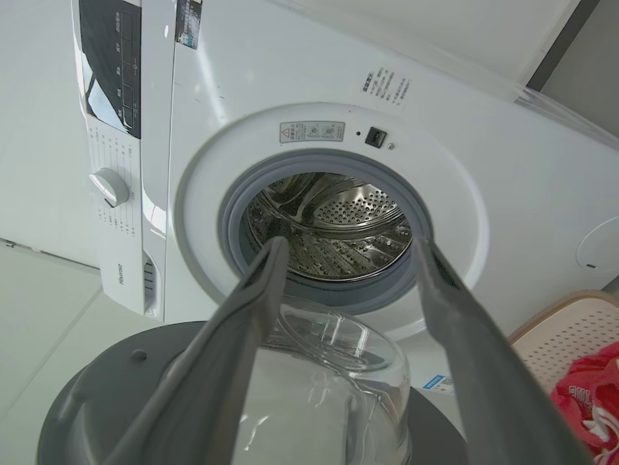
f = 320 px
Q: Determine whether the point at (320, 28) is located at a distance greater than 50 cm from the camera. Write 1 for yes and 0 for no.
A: 0
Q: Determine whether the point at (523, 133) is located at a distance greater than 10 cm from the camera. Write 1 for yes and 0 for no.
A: 1
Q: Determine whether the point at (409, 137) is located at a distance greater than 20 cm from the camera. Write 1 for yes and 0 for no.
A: 1
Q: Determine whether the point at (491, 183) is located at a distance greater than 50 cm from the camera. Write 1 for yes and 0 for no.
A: 0
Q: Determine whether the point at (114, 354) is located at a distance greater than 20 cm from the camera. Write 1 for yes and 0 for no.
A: 1
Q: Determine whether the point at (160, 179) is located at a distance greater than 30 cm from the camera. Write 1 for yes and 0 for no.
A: 1
